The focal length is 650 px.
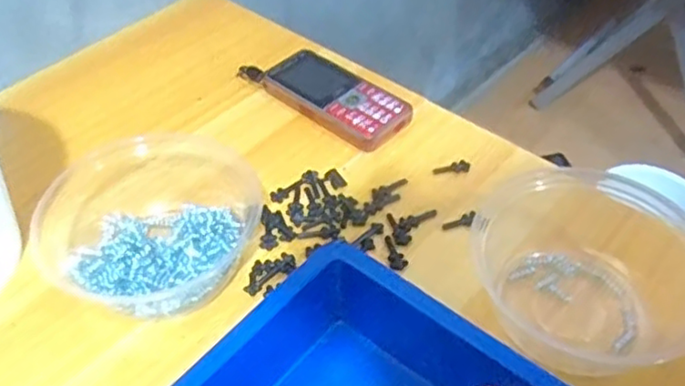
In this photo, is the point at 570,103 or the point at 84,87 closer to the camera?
the point at 84,87

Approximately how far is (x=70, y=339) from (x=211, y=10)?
368 millimetres

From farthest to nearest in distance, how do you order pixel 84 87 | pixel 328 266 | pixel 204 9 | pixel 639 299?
pixel 204 9 > pixel 84 87 > pixel 639 299 > pixel 328 266

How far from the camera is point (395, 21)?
105.5 cm

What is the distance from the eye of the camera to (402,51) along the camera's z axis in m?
1.107

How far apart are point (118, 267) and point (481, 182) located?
0.870 feet

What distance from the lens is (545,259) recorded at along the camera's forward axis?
0.430 metres

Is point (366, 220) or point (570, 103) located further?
point (570, 103)

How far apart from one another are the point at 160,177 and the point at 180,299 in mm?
138

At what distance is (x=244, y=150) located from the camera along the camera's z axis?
53.5cm

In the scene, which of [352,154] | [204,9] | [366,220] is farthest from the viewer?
[204,9]

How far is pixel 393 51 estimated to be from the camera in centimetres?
108.3

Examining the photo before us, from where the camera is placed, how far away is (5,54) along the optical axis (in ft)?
1.834

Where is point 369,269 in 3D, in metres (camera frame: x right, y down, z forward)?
(0.015, 0.043, 0.361)

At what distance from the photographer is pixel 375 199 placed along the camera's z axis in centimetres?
47.8

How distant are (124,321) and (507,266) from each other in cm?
25.0

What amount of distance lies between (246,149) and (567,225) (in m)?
0.257

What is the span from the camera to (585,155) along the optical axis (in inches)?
52.07

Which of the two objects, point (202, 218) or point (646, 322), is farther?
point (202, 218)

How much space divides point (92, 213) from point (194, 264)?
12.2 cm

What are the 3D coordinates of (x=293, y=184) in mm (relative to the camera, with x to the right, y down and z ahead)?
(-38, -7, 498)

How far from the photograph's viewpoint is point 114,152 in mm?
407

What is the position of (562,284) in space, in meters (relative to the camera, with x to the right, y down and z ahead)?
(0.143, 0.060, 0.420)
